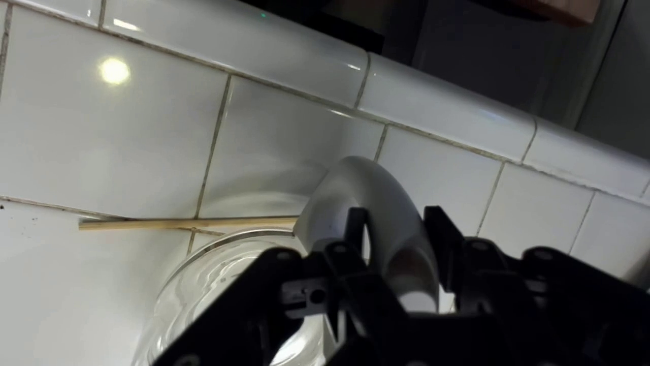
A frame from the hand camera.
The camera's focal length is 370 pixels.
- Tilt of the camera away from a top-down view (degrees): 21
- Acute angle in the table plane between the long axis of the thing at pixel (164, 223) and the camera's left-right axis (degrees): 5
